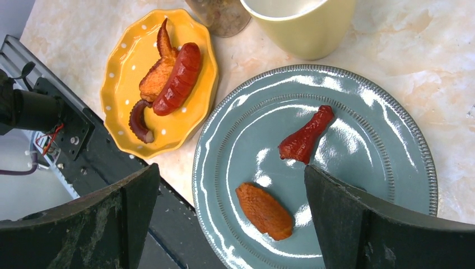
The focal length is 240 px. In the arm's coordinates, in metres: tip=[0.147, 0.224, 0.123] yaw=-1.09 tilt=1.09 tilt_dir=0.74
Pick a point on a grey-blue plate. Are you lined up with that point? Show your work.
Grey-blue plate: pixel (358, 145)
Spot straight below the gripper: (279, 172)
Offset right in the picture ~ 0.074 m
Offset up in the picture ~ 0.022 m
Picture right, in the arm's axes = (cos(yaw), sin(yaw)) = (cos(-1.09), sin(-1.09)) = (0.462, -0.887)
Picture up, in the arm's axes = (-sin(yaw), cos(yaw)) = (0.887, 0.462)
Move = offset right * picture right + offset up * picture up = 0.074 * (0.462, -0.887) + 0.022 * (0.887, 0.462) = (0.054, -0.055) m
Target = tip + move = (0.147, 0.224) + (0.054, -0.055) = (0.201, 0.169) m
Length of the move = sqrt(0.054**2 + (-0.055)**2) = 0.077 m
Lined up (within 0.02 m)? 0.077 >= 0.02, so no
